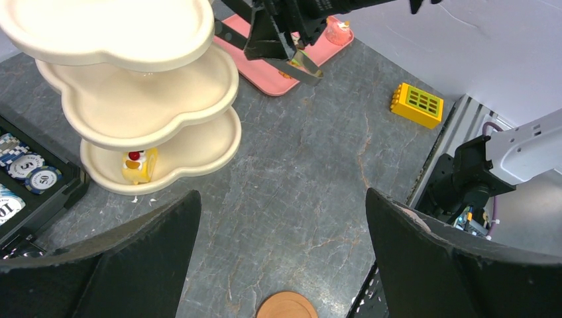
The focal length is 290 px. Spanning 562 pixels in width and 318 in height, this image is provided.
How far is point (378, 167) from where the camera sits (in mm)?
539

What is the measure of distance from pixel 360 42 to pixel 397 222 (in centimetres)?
68.5

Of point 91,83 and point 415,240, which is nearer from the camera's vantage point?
point 415,240

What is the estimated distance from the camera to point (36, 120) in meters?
0.451

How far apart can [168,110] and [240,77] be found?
244 millimetres

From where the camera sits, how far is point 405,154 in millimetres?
567

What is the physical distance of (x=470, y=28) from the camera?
587mm

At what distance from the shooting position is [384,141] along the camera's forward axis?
1.875ft

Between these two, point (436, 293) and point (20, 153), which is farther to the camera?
point (20, 153)

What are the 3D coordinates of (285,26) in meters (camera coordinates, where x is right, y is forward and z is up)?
(0.000, 0.307, 0.144)

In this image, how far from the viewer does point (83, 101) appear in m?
0.336

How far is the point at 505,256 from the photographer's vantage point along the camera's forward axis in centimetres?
6.4

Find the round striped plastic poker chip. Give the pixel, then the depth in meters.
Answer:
(41, 179), 0.375 meters

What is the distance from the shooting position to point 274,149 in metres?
0.513

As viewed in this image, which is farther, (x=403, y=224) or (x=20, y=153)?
(x=20, y=153)

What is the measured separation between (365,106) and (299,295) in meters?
0.394

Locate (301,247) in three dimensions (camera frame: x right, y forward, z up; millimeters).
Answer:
(24, 443, -135)

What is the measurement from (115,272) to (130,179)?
15.20 inches
